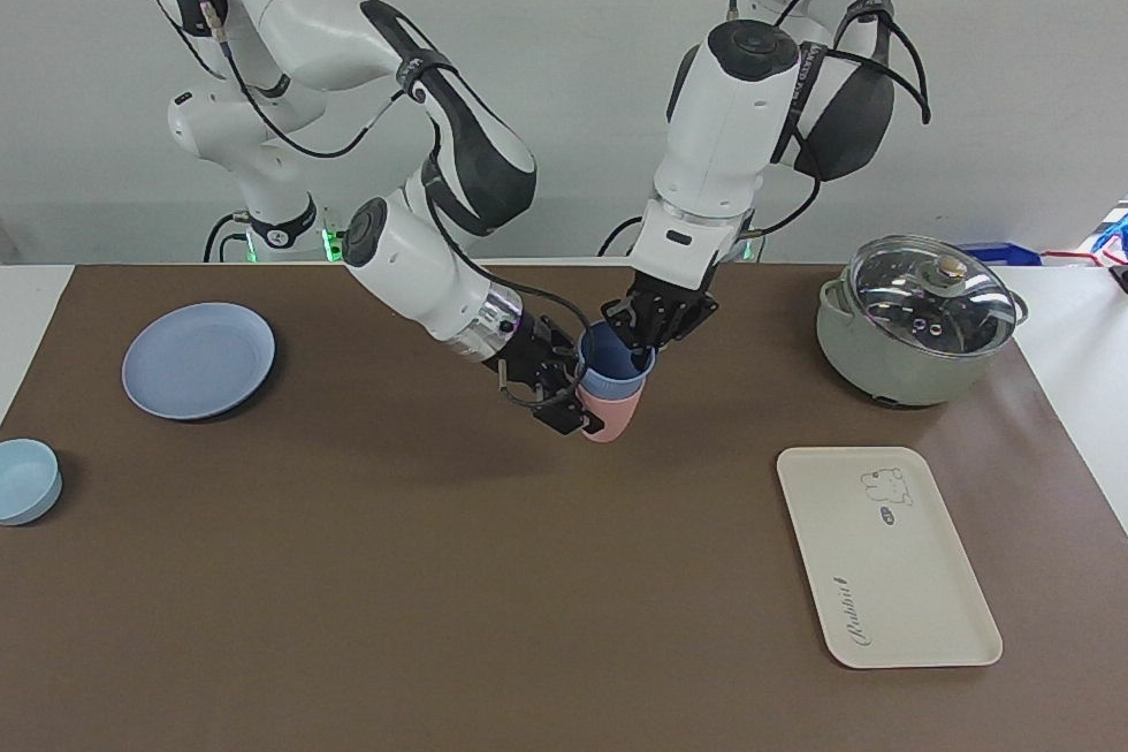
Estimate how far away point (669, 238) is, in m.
0.598
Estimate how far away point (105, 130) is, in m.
1.688
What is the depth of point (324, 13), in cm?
69.3
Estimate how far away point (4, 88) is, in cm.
159.5
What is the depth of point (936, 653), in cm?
86.2
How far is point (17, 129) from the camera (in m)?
1.674
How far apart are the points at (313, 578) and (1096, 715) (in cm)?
95.5
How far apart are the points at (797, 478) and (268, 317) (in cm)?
85.1
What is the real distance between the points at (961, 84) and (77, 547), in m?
2.050
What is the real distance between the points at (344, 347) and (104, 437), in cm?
36.9
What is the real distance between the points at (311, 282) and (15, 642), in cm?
66.3
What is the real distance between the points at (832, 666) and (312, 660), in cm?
62.5
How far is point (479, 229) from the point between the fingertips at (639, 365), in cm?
23.9
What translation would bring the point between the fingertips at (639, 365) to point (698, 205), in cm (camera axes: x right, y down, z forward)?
1.0, -12.3, -20.7
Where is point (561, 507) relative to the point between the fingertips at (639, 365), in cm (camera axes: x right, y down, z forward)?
-7.5, 18.6, 17.5
